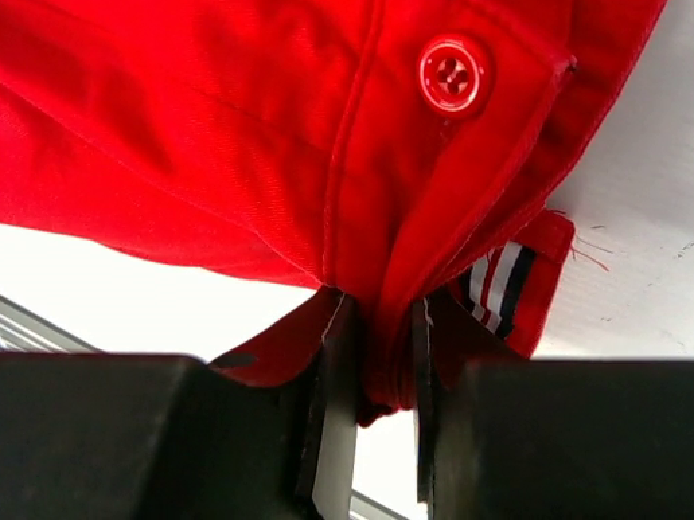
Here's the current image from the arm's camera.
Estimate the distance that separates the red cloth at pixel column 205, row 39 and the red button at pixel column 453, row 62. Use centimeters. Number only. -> 6.4
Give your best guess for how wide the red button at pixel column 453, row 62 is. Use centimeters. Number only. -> 1.5
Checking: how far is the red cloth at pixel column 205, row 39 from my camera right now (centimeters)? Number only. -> 13.4
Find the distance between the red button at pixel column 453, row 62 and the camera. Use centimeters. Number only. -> 11.6
